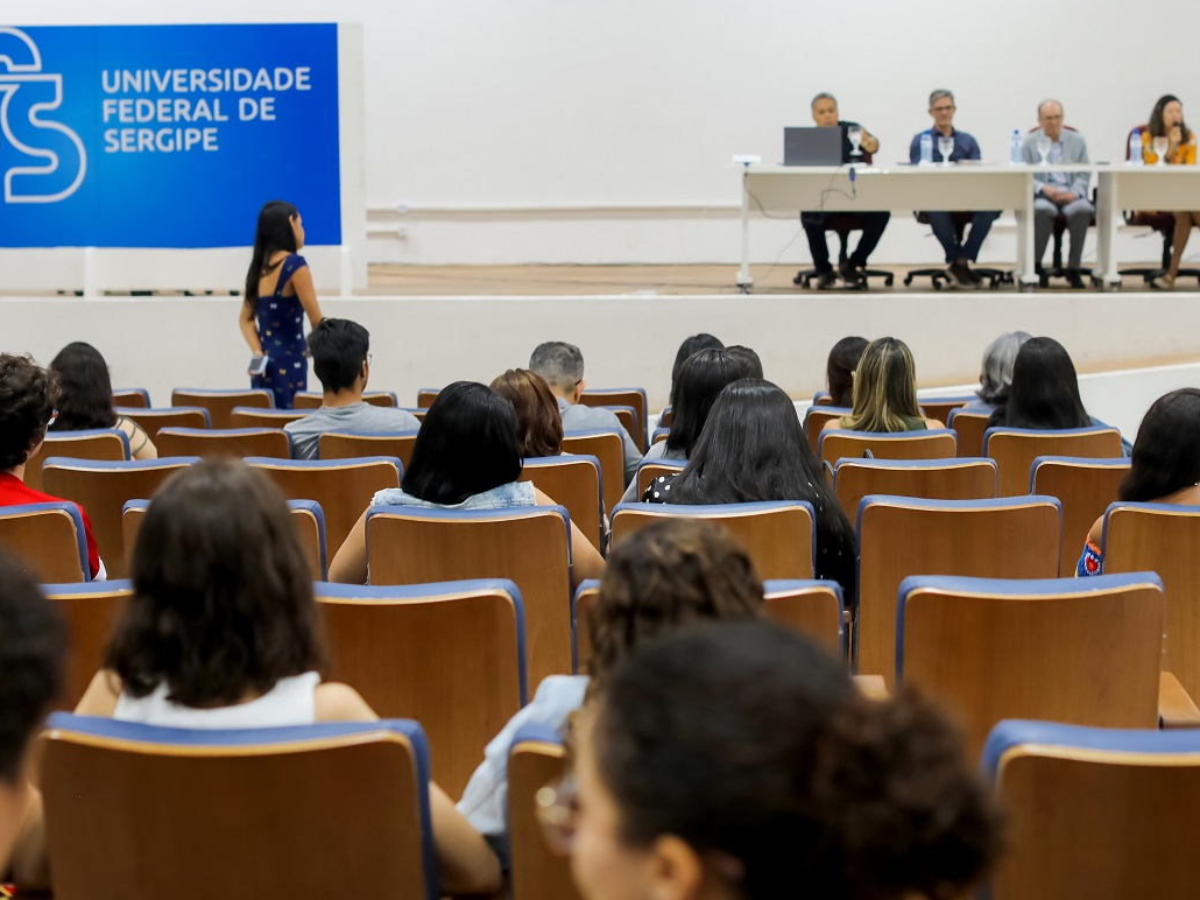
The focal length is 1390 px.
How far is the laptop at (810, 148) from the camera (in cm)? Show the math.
Opposite edges: (783, 143), (845, 143)
Actual size: about 34.4 cm
Apparent size = 845 - 783 = 62 px
Distance from the camera = focal length * actual size / apparent size = 1390 * 34.4 / 62 = 771.2 cm
